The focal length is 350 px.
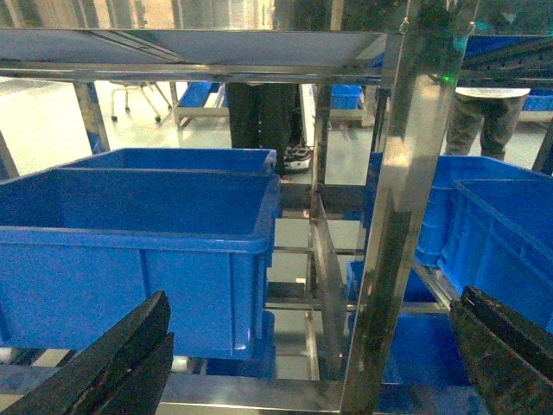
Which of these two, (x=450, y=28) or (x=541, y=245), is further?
(x=541, y=245)

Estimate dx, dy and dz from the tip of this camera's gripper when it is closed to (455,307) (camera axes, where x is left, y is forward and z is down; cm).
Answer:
(-4.1, 0.2, 0.4)

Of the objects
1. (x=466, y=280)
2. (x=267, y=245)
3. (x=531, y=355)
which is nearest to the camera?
(x=531, y=355)

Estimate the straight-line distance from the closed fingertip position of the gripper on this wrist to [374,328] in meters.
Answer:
0.245

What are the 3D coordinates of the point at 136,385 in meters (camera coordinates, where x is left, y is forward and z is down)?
(0.035, 0.082, 0.040)

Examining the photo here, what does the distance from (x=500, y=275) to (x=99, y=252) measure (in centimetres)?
49.8

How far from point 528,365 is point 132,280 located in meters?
0.403

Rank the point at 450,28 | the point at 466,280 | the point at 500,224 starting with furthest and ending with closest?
1. the point at 466,280
2. the point at 500,224
3. the point at 450,28

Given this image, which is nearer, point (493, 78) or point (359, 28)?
point (359, 28)

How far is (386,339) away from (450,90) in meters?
0.224

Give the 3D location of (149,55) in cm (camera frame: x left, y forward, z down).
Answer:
(15.6, 39.9, -18.4)

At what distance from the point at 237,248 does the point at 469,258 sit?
0.383 metres

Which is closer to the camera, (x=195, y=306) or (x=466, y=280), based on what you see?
(x=195, y=306)

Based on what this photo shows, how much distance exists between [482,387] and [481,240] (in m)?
0.480

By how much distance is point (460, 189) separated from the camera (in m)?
0.564

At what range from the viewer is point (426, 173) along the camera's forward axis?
24.2 centimetres

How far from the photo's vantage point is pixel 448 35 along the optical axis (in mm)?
197

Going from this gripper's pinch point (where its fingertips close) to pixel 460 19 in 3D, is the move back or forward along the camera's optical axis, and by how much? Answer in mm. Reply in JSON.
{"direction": "forward", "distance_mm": 92}

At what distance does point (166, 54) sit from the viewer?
40.1 centimetres

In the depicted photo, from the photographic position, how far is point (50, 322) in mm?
442

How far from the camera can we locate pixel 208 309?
41.5 cm

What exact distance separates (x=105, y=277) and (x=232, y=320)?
156mm

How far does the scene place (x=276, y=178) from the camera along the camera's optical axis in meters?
0.665

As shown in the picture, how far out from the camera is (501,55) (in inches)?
15.73

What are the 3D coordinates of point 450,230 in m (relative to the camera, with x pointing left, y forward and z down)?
(-0.290, 0.610, 0.026)

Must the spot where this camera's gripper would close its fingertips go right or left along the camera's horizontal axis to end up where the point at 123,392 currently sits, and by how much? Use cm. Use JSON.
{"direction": "left", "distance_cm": 4.5}

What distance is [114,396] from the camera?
0.075 meters
